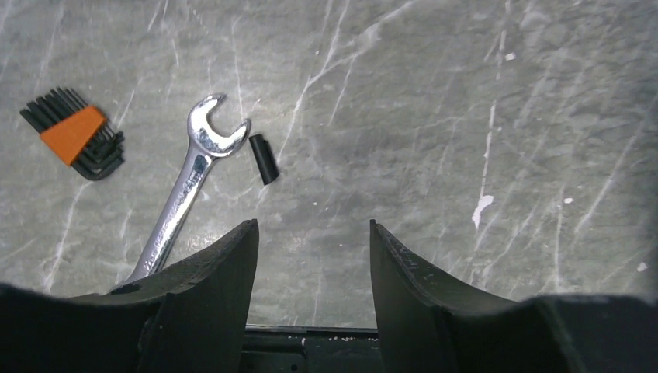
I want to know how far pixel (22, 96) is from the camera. 26.6 centimeters
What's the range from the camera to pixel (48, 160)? 27.5 centimeters
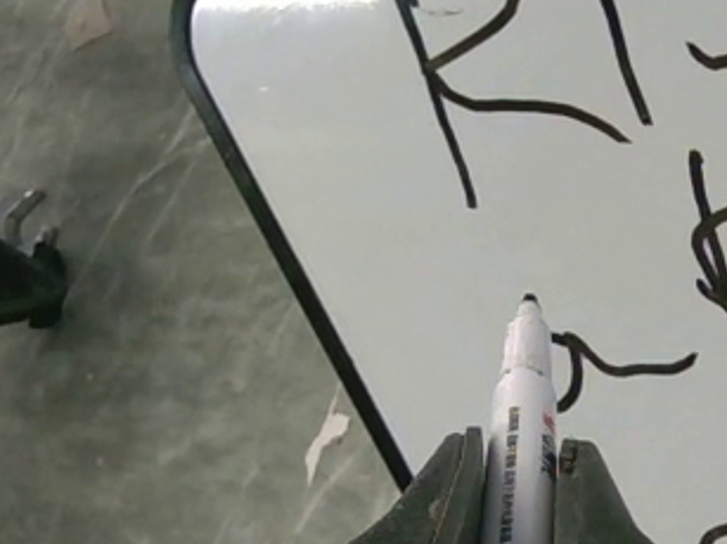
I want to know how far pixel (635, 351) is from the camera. 25.3 centimeters
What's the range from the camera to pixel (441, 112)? 26.1 centimeters
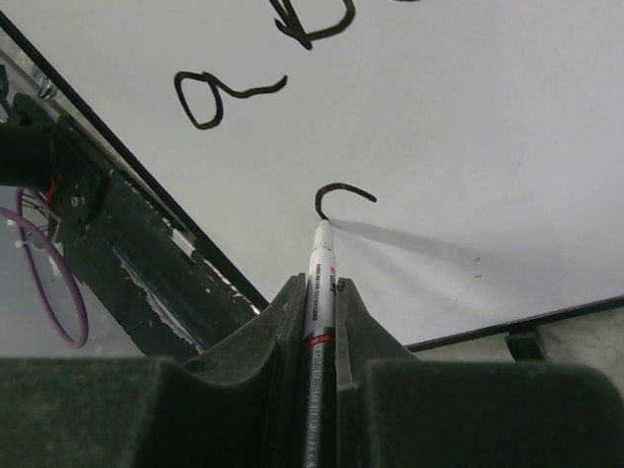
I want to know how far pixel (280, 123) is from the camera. 17.6 centimeters
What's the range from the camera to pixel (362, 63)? 15.1 centimeters
